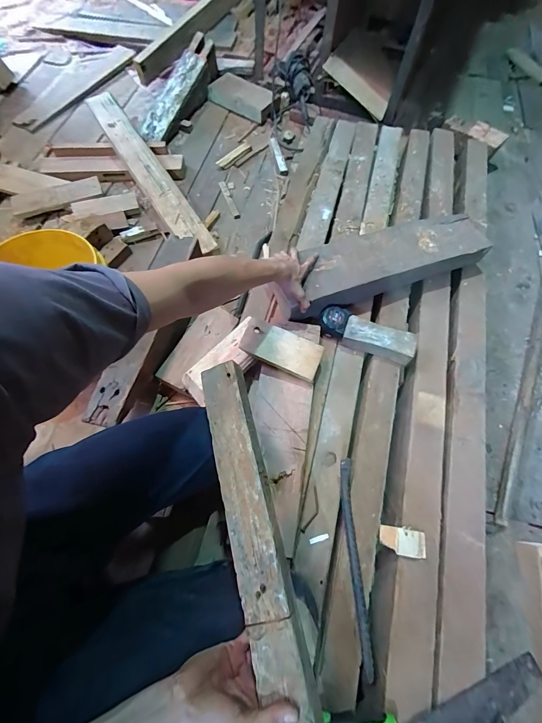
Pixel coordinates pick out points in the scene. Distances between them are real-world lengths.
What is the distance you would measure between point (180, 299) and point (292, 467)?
15.19 inches

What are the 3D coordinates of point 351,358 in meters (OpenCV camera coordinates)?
(0.190, -0.008, 0.725)

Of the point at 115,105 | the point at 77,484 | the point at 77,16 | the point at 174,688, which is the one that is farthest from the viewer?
the point at 77,16

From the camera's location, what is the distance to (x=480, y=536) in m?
0.56

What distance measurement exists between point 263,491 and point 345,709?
1.218 ft

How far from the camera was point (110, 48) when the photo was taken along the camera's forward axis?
1431 mm

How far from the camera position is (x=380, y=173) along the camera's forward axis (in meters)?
1.01

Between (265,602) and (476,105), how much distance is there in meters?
1.97

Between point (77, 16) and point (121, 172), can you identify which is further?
point (77, 16)

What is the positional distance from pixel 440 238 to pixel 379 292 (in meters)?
0.21

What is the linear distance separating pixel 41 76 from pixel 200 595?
212.3 cm

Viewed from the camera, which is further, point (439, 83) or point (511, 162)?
point (439, 83)

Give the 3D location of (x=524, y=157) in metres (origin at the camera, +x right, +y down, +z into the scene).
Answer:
(1.015, -0.816, 1.227)

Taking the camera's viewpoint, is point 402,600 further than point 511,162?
No

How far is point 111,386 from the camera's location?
2.185ft

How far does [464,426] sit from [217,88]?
152.8cm

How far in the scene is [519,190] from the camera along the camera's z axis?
1.13 meters

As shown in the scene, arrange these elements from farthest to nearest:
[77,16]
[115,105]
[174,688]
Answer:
1. [77,16]
2. [115,105]
3. [174,688]

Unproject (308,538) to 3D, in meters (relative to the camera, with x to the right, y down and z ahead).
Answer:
(0.070, 0.328, 0.566)

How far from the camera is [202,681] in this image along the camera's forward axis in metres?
0.33

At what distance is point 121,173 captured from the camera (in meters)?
1.11

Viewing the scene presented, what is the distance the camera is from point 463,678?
48.8 cm

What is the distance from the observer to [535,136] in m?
1.30
